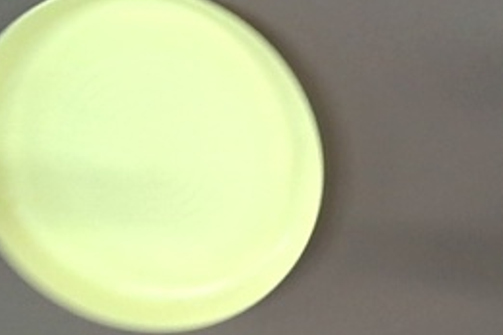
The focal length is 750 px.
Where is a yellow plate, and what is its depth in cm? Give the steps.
Location: (143, 162)
Endpoints: (10, 25), (273, 288)
Span in pixels = sqrt((273 - 10)^2 + (288 - 25)^2) = 372 px
Real span ≈ 18.9 cm
Distance from the camera = focal length * real span / span in pixels = 750 * 18.9 / 372 = 38.1 cm
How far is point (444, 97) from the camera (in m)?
0.370
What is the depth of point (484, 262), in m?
0.397
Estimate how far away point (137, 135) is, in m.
0.389
